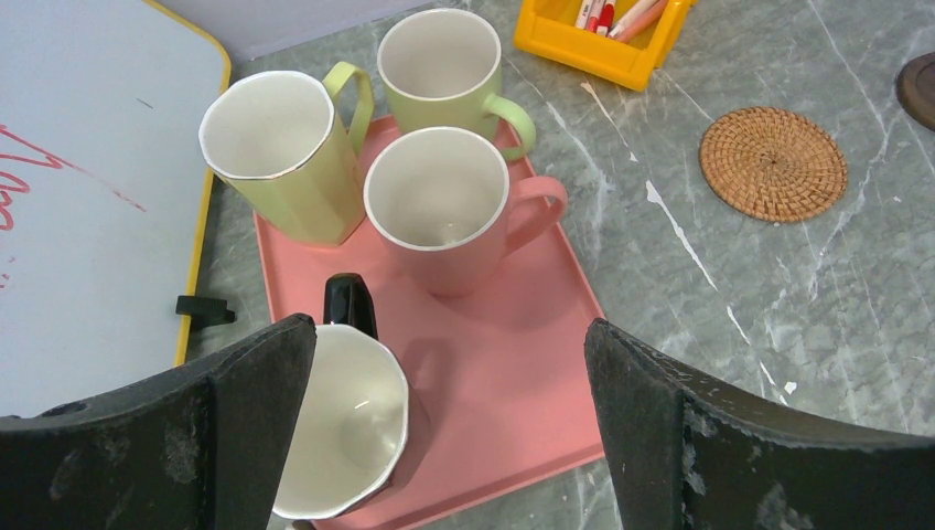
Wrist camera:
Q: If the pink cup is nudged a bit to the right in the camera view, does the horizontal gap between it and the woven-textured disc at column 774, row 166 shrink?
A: yes
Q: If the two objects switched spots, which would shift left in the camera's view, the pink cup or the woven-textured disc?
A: the woven-textured disc
